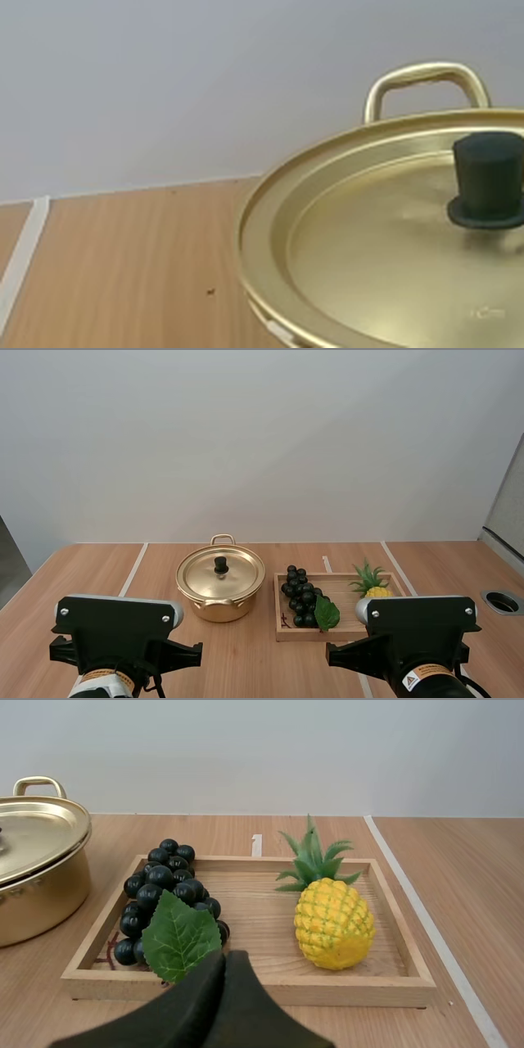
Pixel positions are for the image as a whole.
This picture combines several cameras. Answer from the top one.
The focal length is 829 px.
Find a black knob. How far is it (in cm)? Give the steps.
Position in the image: (489, 183)
Edges: (490, 132), (490, 230)
Apparent size = 230 - 132 = 98 px
Physical size: about 3.1 cm
Depth = focal length * physical size / apparent size = 829 * 3.1 / 98 = 26.2 cm
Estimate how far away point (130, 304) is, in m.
0.39
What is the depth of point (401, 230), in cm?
27.0
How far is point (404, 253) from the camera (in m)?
0.26
